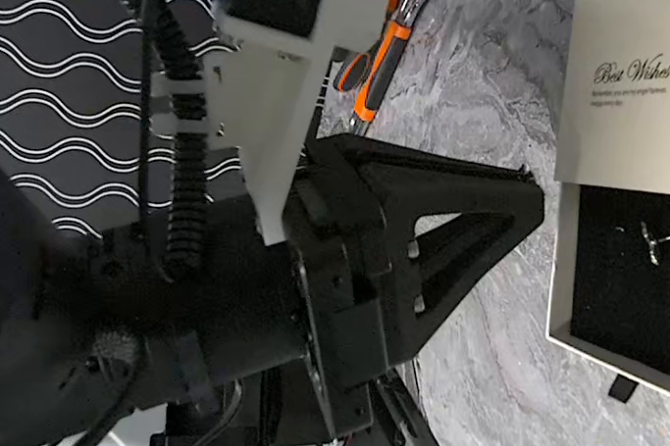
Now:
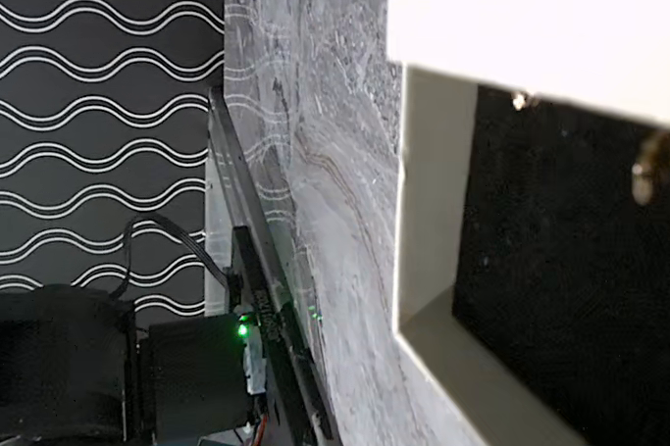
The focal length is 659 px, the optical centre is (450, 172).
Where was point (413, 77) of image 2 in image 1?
[564, 195]
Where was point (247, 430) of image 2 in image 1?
out of view
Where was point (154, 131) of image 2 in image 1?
hidden
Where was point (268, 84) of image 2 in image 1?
hidden
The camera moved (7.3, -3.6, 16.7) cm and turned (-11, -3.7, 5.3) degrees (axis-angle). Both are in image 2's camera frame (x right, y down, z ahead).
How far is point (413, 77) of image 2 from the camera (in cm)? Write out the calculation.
Same point in image 1: (564, 195)
Lens distortion: small, but non-square pixels can throw off triangulation
Depth ≈ 11.4 cm
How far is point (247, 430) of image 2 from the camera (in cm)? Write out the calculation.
Same point in image 1: out of view, so can't triangulate
Depth ≈ 38.2 cm
